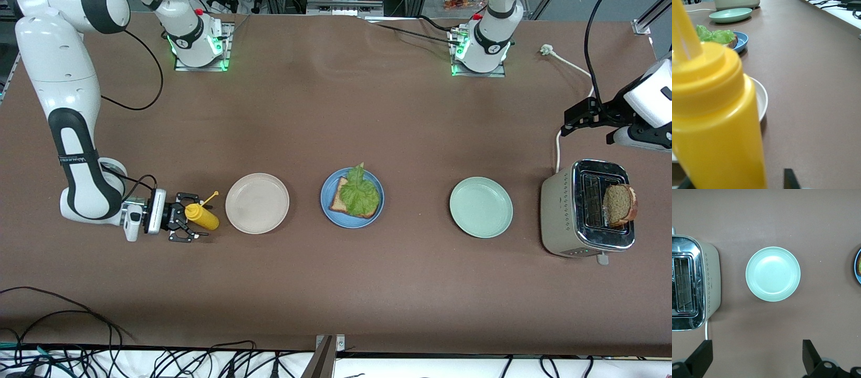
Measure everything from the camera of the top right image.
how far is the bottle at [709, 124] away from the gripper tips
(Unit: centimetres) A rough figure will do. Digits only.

12

